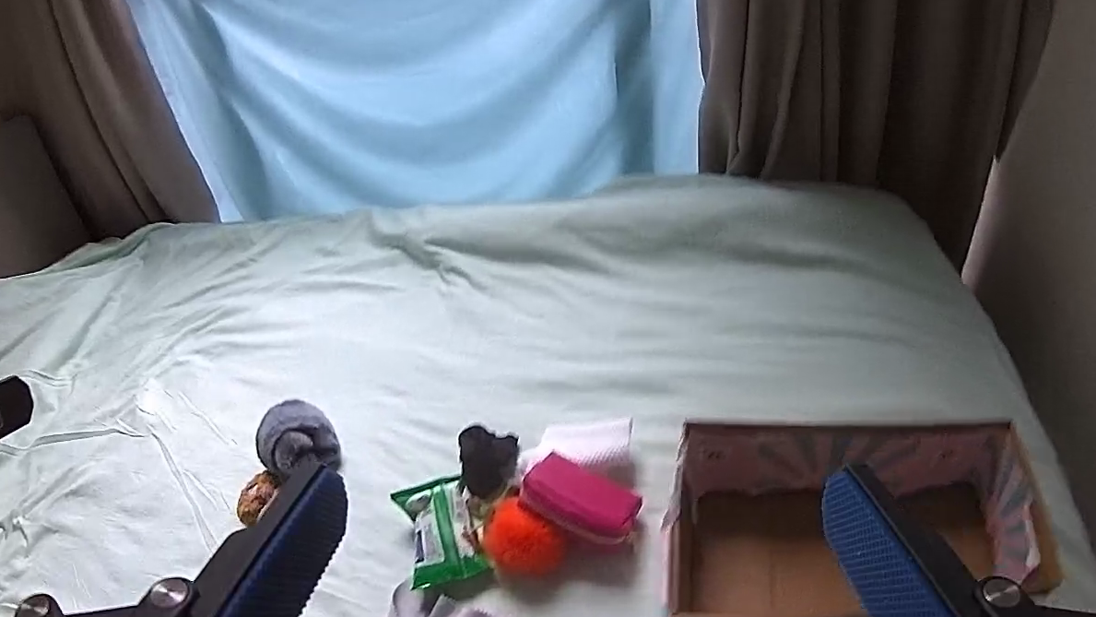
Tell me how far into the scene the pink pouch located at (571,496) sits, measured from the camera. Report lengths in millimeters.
I'd say 449 millimeters.

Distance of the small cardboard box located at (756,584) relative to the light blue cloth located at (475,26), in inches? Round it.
The distance is about 38 inches.

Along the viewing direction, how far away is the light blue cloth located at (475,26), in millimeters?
About 939 millimeters from the camera.

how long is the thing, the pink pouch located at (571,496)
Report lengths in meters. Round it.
I'd say 0.10 meters.

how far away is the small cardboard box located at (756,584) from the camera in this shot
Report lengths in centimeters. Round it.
I'd say 41 centimeters.

